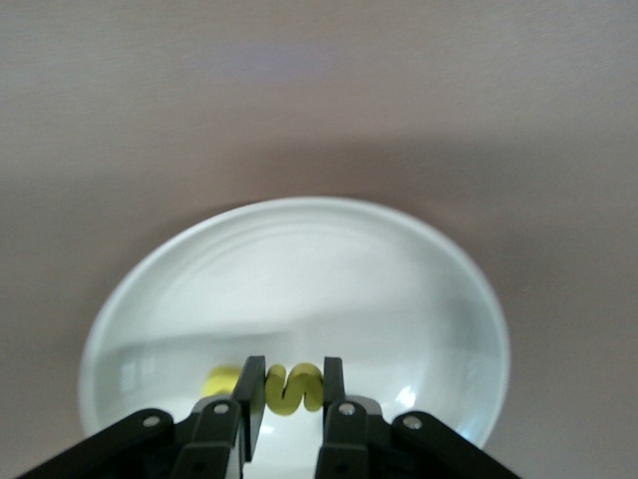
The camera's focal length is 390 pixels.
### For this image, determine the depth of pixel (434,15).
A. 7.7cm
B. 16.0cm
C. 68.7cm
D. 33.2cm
B

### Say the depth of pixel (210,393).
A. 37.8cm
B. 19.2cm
B

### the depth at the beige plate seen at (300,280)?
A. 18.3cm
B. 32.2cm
A

